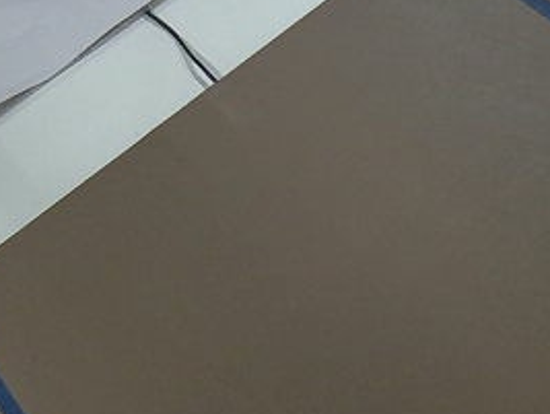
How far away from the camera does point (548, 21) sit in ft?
1.964

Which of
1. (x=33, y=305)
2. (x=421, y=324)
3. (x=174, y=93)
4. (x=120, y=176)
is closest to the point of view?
(x=421, y=324)

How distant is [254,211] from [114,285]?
0.094m

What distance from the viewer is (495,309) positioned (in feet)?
1.657

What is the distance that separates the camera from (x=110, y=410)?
0.524m

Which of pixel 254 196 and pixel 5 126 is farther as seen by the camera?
pixel 5 126

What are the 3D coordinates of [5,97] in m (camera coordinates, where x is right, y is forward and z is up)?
(-0.221, 0.803, 0.089)

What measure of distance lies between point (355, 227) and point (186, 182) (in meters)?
0.113

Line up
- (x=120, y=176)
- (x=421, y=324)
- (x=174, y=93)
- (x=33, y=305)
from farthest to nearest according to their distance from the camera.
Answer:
1. (x=174, y=93)
2. (x=120, y=176)
3. (x=33, y=305)
4. (x=421, y=324)

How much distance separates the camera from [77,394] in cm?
53.3

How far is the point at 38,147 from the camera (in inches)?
30.43

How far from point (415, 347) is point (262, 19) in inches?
14.88

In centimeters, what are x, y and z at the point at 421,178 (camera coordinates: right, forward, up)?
(8.5, 55.9, 1.7)

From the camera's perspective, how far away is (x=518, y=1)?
0.613 meters

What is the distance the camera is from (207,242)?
0.568 meters

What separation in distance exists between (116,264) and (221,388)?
10.8cm

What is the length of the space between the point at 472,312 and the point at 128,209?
0.220 metres

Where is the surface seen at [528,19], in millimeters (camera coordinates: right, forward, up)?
(158, 603, 116)

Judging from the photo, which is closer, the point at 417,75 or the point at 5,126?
the point at 417,75

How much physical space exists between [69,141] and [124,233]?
0.690ft

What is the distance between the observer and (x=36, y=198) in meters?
0.746

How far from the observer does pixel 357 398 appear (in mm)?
496

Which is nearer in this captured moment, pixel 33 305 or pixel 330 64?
pixel 33 305
